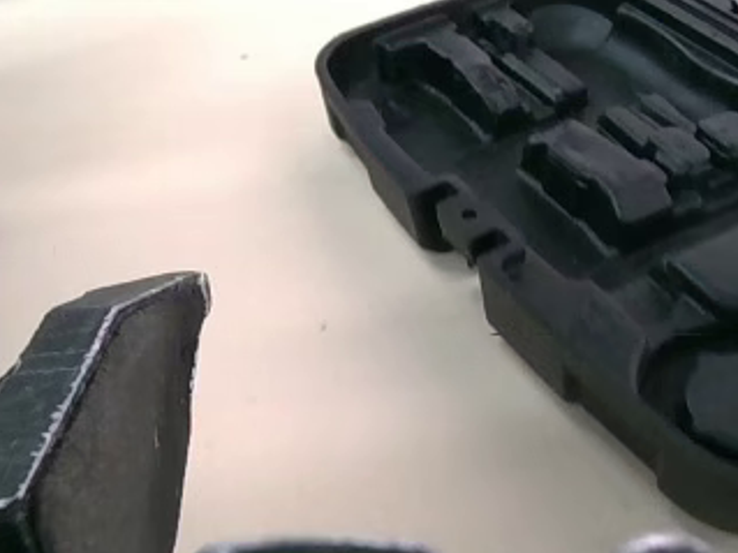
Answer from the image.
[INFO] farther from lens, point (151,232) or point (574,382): Point (151,232).
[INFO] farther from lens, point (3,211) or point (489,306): Point (3,211).
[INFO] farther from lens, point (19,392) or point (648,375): Point (648,375).
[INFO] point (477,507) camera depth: 0.227 meters.
